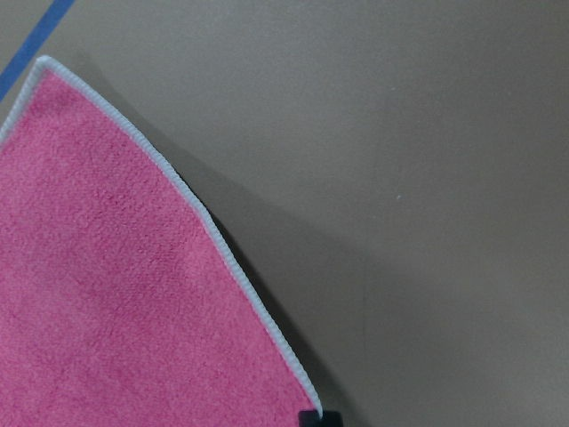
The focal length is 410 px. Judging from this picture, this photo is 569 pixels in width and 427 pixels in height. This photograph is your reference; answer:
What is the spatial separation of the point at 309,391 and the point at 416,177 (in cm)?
10.9

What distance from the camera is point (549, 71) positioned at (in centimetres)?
18.1

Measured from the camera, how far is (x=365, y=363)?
20.5 cm

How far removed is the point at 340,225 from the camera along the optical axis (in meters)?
0.203

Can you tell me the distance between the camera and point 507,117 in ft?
0.608

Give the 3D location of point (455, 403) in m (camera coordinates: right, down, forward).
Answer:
(0.083, 0.093, 0.198)

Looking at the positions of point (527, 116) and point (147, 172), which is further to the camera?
point (147, 172)

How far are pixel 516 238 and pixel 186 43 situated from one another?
189 mm

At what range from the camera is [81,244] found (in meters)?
0.216

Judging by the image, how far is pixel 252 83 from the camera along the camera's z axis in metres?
0.207

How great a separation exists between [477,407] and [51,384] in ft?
0.731

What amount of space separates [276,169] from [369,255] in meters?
0.063

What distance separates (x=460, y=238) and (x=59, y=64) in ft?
0.748

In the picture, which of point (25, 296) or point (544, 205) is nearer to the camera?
point (544, 205)

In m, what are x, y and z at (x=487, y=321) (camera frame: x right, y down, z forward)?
(0.096, 0.052, 0.193)

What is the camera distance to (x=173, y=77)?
0.215 meters

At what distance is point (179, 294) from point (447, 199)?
5.44 inches

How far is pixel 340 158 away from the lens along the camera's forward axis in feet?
0.660

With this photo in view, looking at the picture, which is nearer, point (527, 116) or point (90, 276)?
point (527, 116)

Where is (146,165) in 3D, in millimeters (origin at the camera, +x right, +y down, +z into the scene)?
(-72, -24, 212)

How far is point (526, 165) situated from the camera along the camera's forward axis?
185 mm
